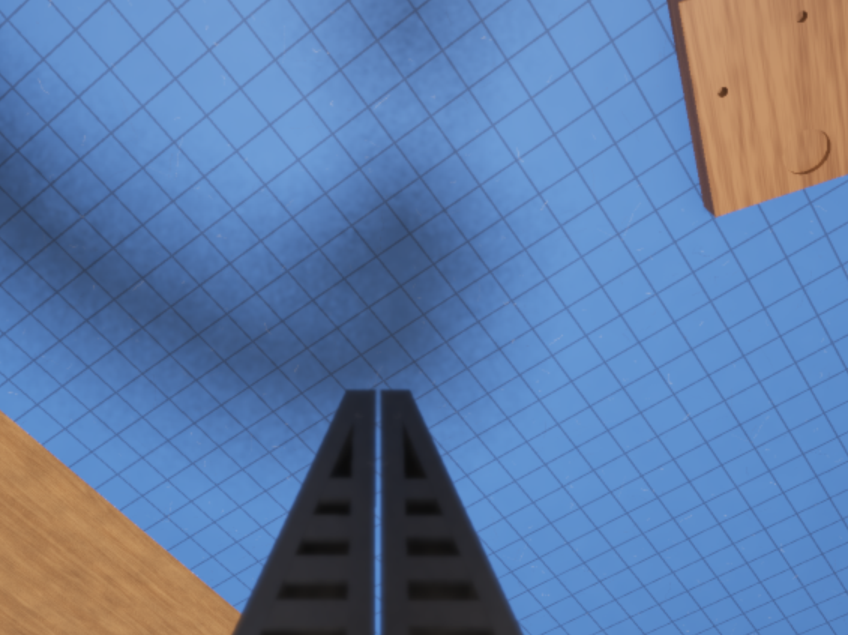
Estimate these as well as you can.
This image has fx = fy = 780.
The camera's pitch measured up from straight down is 28°.
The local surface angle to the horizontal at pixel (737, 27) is 0°.
